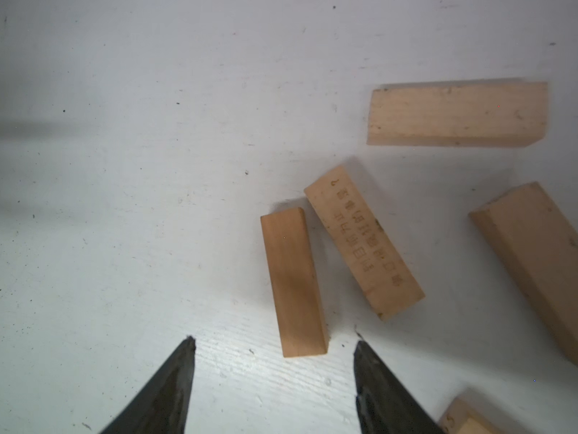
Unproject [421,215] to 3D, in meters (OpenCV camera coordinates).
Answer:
(0.070, -0.001, 0.137)

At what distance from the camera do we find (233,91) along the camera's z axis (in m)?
0.164

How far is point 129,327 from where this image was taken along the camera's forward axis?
17.0 centimetres

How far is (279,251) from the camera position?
5.37 inches

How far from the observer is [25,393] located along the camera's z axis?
18.8 centimetres

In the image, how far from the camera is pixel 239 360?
152 mm

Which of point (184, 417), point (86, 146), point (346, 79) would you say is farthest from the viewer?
point (86, 146)

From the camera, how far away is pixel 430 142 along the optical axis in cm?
13.5

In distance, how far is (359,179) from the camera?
14.4 centimetres

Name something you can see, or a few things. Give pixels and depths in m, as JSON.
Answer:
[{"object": "plain block", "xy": [293, 282], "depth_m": 0.134}]

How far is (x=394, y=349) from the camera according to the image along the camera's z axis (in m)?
0.136

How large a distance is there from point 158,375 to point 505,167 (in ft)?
0.567

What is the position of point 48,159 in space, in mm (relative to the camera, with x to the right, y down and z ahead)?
(-215, -48, 198)

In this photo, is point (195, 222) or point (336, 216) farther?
point (195, 222)

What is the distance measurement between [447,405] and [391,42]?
185mm

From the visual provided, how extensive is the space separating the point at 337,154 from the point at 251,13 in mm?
113

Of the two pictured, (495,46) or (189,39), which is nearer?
(495,46)

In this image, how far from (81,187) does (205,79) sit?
134mm
